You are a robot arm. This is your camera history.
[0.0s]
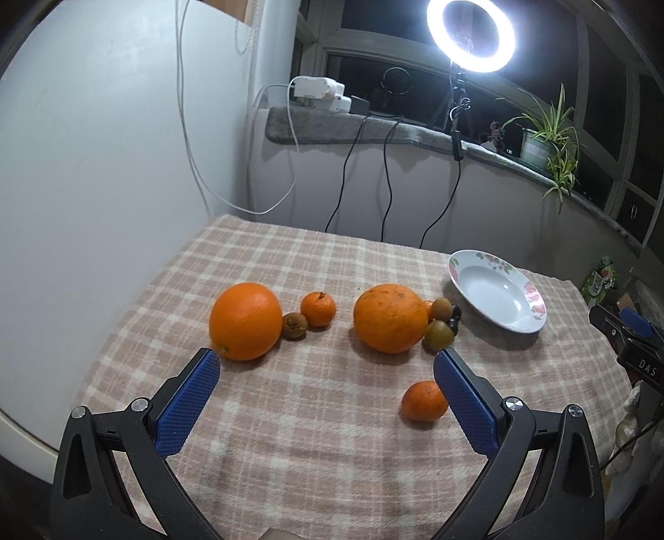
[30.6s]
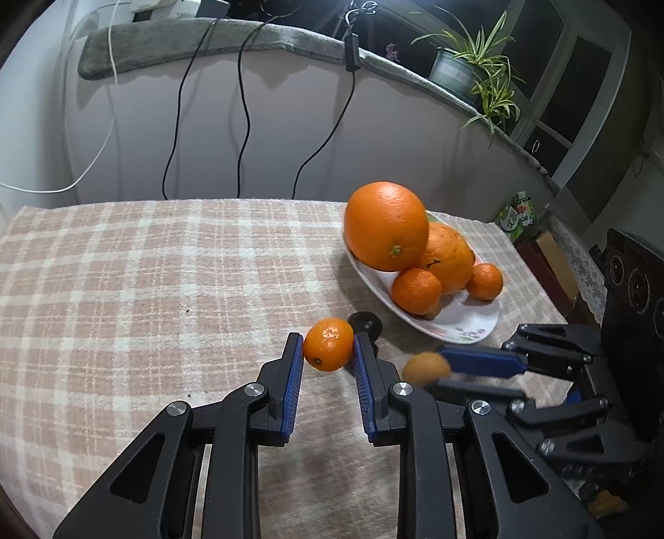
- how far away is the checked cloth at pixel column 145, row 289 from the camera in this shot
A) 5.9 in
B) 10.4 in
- A) 5.9 in
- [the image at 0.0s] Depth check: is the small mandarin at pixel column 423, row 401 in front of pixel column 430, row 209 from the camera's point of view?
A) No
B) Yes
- B) Yes
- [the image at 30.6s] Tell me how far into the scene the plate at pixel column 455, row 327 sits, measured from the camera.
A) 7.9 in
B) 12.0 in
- A) 7.9 in
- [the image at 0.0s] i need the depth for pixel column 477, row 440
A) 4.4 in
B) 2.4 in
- B) 2.4 in
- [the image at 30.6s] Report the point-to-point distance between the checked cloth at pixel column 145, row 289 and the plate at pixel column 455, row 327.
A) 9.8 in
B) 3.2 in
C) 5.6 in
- A) 9.8 in
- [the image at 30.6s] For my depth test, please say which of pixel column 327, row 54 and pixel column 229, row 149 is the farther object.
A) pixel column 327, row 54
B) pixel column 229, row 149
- B) pixel column 229, row 149
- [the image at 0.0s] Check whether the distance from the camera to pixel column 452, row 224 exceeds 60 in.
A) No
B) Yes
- A) No
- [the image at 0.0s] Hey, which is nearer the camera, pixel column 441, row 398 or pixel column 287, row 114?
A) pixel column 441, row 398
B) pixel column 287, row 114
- A) pixel column 441, row 398
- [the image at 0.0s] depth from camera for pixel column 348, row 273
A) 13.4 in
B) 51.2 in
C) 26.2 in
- A) 13.4 in
